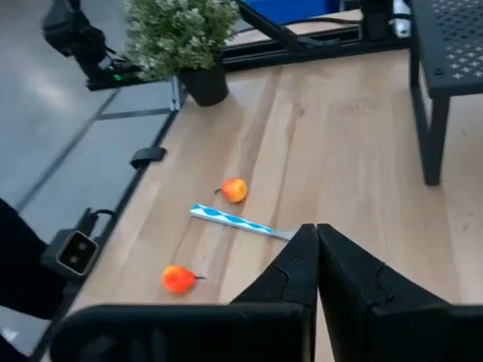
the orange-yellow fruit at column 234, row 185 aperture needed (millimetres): 32
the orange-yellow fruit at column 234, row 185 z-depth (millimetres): 414
